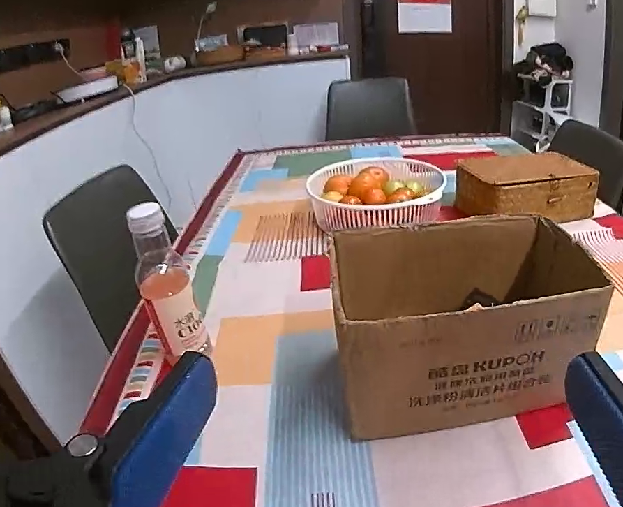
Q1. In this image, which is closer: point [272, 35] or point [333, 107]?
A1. It's point [333, 107].

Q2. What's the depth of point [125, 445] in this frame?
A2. Looks like 0.08 meters.

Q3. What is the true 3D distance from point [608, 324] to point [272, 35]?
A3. 2.14 meters

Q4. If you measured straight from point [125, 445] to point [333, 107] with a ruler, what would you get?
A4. About 1.85 meters apart.

